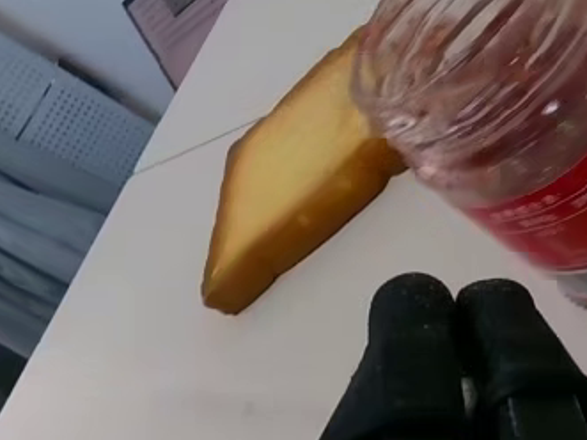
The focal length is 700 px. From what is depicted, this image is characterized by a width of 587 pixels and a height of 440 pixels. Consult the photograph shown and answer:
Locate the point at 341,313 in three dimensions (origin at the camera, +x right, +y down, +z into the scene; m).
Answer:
(0.018, 0.034, 0.255)

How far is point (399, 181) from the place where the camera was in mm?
270

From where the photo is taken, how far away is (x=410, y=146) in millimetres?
126

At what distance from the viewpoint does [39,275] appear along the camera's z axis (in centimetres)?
135.2

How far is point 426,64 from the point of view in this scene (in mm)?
126

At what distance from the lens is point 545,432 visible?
2.42 inches

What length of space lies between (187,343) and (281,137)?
11.3 centimetres

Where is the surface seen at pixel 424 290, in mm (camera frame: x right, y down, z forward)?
(18, 10, 96)

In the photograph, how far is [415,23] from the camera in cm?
13.7

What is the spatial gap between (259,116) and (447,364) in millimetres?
396

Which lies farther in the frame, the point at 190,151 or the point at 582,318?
the point at 190,151

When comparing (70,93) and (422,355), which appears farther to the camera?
(70,93)

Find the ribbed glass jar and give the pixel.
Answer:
(584, 128)

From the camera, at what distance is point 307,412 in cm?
23.8

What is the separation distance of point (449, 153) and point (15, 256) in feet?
4.348

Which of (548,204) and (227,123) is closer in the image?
(548,204)

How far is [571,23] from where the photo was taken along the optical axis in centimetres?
10.6

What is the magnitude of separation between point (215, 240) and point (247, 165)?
43mm
